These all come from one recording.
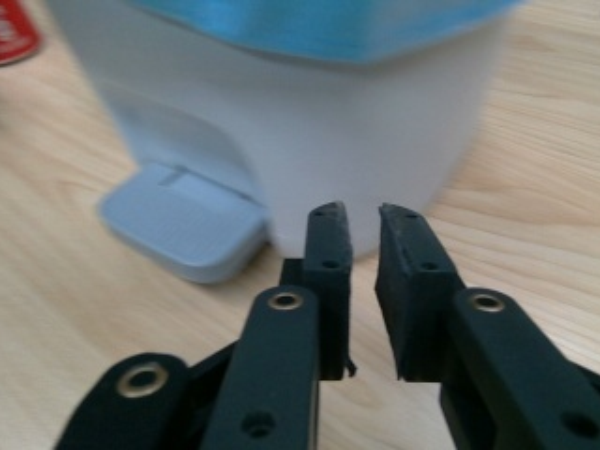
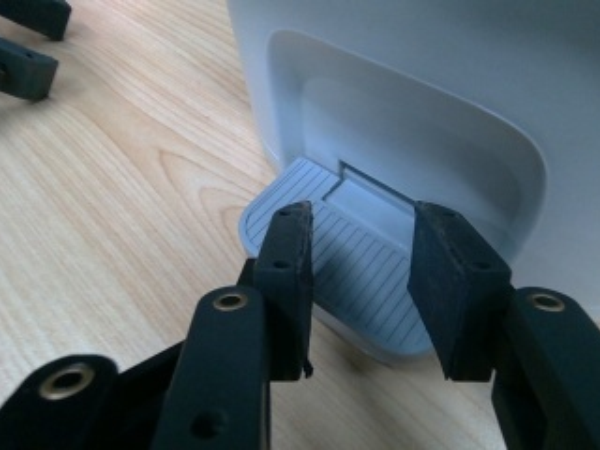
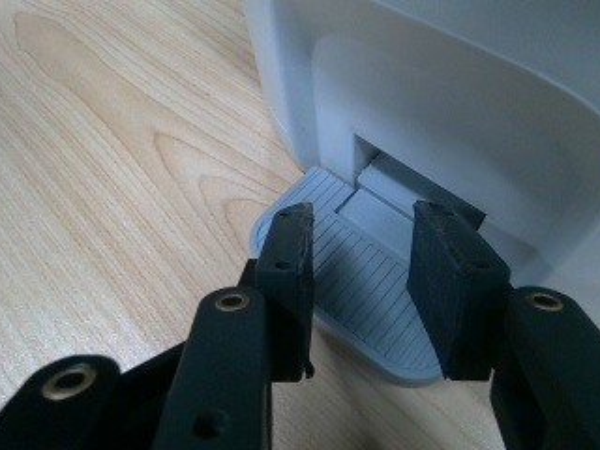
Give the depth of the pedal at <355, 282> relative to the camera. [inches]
3.9

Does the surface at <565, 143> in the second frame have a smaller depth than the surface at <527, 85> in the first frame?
Yep

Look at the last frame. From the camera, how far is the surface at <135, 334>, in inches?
4.7

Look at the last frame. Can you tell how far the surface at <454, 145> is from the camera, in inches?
3.4

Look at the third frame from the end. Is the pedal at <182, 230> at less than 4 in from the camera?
Nope

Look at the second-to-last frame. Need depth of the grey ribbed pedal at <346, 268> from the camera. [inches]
4.2

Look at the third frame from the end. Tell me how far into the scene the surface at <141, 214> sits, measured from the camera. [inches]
6.5

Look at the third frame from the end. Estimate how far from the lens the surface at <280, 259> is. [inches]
7.2

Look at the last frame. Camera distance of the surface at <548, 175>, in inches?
2.9

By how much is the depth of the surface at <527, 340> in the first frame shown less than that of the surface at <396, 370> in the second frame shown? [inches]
2.4

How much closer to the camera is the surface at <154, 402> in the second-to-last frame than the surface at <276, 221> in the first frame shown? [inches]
3.9

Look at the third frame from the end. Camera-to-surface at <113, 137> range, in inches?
10.1

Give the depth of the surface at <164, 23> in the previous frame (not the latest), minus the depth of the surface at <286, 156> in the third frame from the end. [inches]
4.4

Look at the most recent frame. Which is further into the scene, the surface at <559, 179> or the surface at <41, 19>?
surface at <41, 19>

